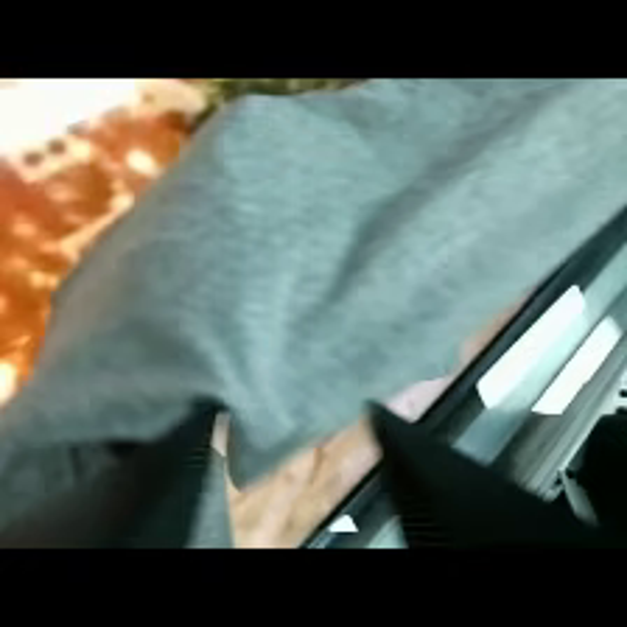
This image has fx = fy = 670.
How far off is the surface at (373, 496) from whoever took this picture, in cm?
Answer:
52.2
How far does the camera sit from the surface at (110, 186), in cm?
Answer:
39.7
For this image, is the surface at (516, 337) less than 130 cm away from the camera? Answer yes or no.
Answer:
Yes.
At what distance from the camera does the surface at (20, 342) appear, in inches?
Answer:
14.3
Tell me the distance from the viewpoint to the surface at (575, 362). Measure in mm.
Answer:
689
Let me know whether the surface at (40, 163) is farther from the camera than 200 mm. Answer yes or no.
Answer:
Yes.
